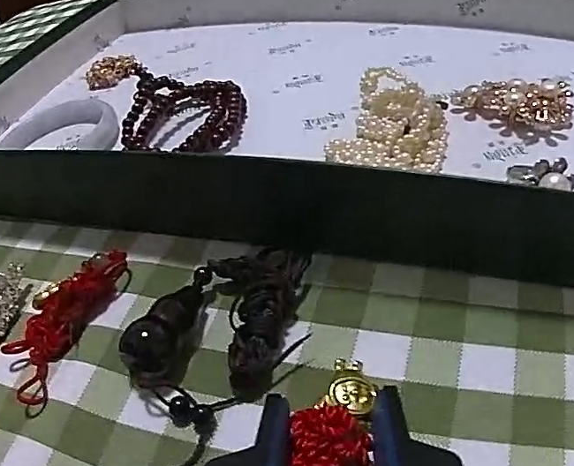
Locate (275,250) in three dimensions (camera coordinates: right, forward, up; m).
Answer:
(-0.004, 0.167, -0.005)

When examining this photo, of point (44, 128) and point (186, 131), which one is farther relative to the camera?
point (44, 128)

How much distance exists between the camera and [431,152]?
0.619 ft

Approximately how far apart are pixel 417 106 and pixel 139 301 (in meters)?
0.12

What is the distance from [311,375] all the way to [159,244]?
0.250 ft

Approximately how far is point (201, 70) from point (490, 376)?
22.7 centimetres

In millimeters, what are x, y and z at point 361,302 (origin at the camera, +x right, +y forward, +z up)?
(21, 151, -20)

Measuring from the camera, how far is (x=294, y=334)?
0.15m

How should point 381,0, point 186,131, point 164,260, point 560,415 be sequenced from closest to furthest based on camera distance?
1. point 560,415
2. point 164,260
3. point 186,131
4. point 381,0

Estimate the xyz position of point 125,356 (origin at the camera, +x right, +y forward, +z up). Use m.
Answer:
(-0.043, 0.136, -0.032)

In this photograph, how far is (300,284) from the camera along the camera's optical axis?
0.16m

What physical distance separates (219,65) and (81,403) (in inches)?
8.09

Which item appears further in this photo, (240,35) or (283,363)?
(240,35)

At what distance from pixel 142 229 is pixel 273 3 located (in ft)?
0.66

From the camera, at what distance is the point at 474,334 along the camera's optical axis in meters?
0.14

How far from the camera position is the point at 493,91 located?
21.4 centimetres

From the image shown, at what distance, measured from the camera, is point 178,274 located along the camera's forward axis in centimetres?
17.1

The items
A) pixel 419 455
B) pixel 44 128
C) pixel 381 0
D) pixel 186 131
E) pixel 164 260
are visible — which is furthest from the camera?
pixel 381 0

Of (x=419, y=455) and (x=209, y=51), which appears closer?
(x=419, y=455)

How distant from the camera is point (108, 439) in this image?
0.13 m

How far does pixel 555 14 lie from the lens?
0.866 feet

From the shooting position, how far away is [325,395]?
129 millimetres

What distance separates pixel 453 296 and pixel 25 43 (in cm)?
44.5
